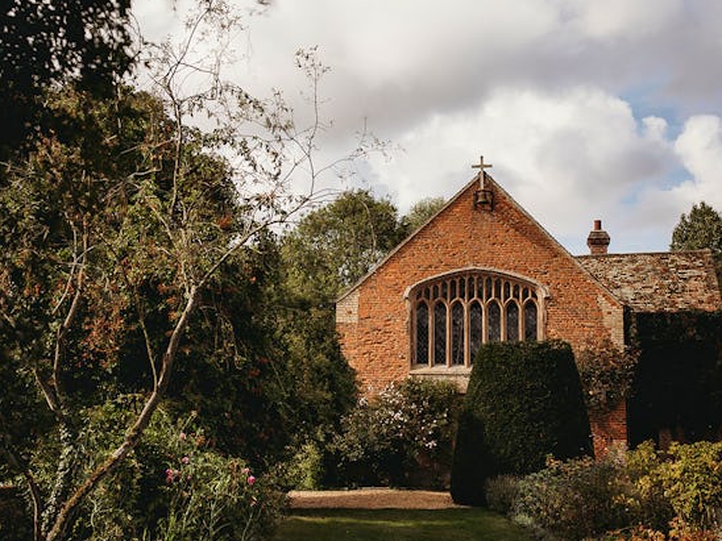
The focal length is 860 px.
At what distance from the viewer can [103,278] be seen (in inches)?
343

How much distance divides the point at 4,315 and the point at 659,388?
21305mm

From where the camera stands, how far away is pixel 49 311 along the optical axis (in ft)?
30.1

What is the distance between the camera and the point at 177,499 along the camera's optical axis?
9338 millimetres

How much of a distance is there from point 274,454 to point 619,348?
1270 cm

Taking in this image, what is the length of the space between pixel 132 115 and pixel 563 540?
9.28 m

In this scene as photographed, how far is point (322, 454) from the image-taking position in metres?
21.7

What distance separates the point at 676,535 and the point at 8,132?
783 cm

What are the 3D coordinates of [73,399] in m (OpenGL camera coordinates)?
(-3.54, -1.59, -10.64)

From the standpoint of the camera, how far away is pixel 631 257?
26.7 meters

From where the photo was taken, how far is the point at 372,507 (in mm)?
17490

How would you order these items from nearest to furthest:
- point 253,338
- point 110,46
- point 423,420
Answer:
point 110,46 < point 253,338 < point 423,420

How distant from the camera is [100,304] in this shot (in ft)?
30.8

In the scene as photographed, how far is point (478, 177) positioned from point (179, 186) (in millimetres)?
15569

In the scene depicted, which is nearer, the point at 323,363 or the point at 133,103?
the point at 133,103

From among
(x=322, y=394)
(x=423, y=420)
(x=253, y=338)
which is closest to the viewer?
(x=253, y=338)

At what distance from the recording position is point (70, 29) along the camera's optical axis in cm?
447

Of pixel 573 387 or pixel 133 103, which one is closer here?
pixel 133 103

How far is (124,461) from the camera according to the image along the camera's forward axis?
9169 millimetres

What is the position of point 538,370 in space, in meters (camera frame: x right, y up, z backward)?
(3.67, -2.07, -17.99)

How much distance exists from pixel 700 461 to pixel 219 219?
241 inches

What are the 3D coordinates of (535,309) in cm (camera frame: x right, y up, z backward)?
(473, -107, -2350)

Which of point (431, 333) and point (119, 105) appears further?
point (431, 333)
